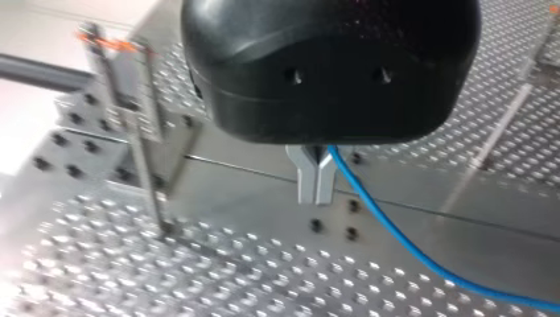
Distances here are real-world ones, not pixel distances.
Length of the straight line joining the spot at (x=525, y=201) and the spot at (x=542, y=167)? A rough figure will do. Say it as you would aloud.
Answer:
Six centimetres.
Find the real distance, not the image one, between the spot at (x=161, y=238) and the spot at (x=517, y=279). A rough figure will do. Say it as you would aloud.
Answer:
Twenty-nine centimetres.
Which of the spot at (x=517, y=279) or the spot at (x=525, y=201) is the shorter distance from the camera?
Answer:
The spot at (x=517, y=279).
